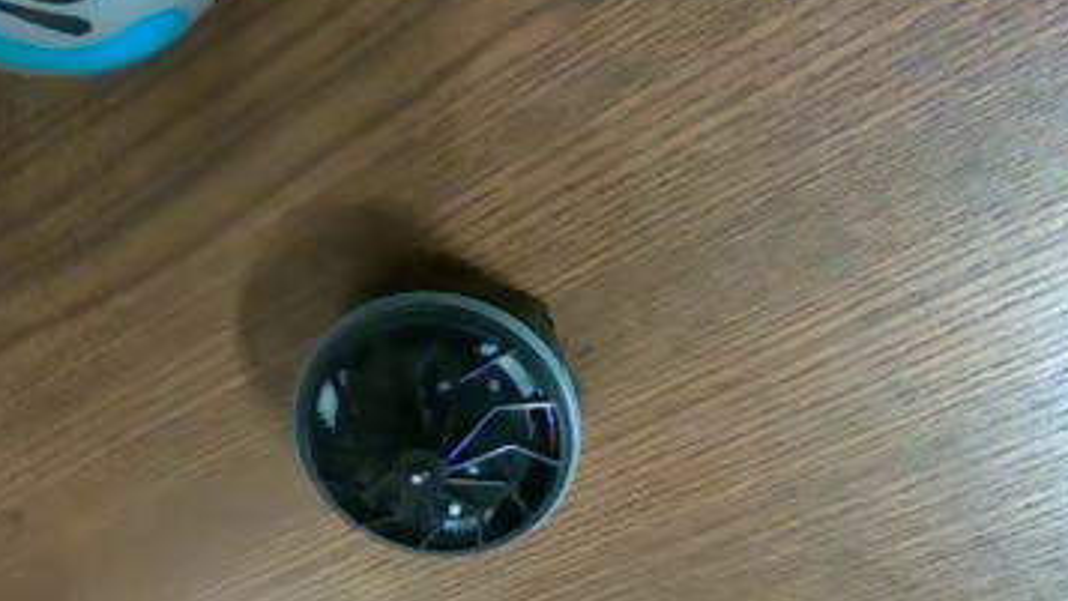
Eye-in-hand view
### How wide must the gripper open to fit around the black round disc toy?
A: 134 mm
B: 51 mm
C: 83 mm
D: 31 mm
B

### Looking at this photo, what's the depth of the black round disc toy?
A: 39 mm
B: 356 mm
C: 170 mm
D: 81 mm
C

